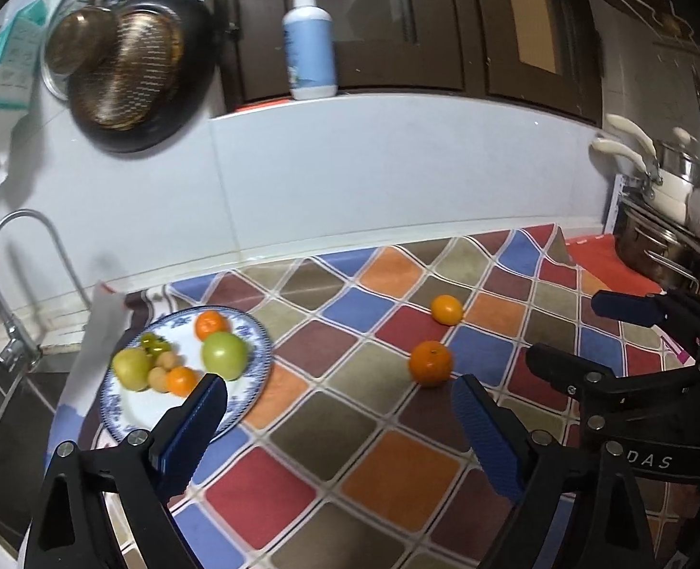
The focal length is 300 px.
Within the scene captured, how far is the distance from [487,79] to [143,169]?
537 mm

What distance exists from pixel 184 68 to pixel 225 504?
1.363 feet

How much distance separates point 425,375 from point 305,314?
0.561ft

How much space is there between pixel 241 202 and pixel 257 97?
158mm

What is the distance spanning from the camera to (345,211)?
38.6cm

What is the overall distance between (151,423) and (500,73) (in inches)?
26.71

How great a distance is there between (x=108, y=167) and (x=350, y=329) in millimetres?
396

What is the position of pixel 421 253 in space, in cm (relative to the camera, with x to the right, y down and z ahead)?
(9.8, -4.2, 39.4)

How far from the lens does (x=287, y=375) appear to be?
0.903 feet

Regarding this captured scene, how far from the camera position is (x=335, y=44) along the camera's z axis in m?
0.316

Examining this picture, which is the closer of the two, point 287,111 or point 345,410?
point 345,410

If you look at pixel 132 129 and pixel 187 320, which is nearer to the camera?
pixel 132 129

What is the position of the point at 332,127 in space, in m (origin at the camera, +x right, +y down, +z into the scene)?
(-0.019, -0.192, 0.323)

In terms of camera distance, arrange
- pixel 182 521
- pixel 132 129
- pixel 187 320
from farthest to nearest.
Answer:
pixel 187 320 > pixel 132 129 > pixel 182 521

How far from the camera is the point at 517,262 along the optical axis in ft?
1.343

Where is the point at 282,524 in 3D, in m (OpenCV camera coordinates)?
(-0.046, 0.167, 0.151)

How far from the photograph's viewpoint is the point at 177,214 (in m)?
0.341

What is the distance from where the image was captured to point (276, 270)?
0.380 m

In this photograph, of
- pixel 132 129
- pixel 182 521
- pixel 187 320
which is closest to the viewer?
pixel 182 521

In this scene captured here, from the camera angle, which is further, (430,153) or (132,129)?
(430,153)

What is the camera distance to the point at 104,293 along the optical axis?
310 mm

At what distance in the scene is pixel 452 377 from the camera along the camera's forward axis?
0.258m

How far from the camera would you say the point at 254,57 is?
0.304 m
